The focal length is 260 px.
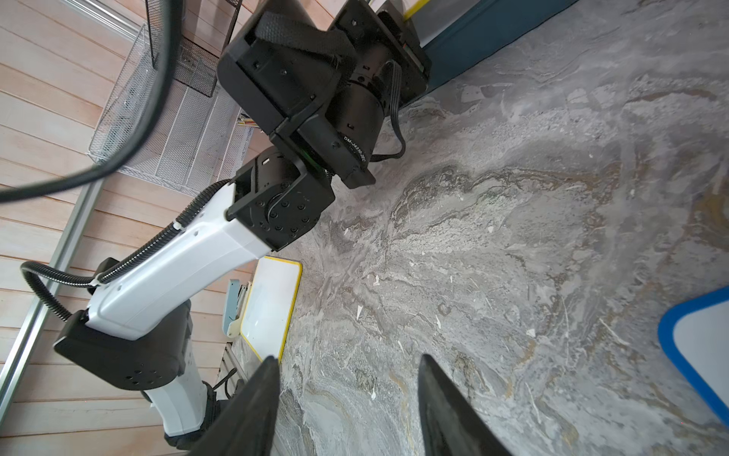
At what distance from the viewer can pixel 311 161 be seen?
19.2 centimetres

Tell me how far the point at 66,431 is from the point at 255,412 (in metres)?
0.940

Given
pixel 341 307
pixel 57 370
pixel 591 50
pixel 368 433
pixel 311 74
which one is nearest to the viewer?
pixel 311 74

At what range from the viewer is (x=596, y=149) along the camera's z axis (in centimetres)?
19.7

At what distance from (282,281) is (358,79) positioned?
0.499m

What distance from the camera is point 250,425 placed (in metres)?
0.068

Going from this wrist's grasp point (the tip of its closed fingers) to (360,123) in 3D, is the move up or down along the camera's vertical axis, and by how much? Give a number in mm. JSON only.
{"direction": "up", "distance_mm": 119}

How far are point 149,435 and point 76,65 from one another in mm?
903

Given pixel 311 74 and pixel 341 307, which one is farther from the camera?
pixel 341 307

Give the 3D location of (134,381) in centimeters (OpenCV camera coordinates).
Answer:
(-23.6, 16.1, 28.0)

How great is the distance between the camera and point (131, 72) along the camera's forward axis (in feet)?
1.967

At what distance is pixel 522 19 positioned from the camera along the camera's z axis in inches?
10.02

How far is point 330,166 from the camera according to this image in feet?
0.639

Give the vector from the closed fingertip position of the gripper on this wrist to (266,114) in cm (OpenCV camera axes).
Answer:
(-5.6, -11.9, 7.5)

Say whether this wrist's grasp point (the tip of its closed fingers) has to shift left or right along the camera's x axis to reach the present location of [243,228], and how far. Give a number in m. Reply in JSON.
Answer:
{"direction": "left", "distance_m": 0.089}

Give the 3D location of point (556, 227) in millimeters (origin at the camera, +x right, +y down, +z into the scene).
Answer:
(165, 2, 203)

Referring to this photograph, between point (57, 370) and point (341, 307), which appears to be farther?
point (57, 370)

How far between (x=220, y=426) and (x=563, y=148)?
281 mm

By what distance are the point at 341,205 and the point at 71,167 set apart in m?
0.667

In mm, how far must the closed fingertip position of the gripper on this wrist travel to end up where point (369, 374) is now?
252

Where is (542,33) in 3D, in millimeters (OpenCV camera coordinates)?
(195, -180, 256)

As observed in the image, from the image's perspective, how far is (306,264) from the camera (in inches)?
20.83

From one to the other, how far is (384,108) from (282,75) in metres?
0.080

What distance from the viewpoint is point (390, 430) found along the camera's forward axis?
27.0 centimetres

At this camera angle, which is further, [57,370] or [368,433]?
[57,370]

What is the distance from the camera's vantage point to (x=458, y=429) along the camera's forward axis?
0.062 m

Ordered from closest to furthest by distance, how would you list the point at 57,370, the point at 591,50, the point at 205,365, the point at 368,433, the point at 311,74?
the point at 311,74, the point at 591,50, the point at 368,433, the point at 57,370, the point at 205,365
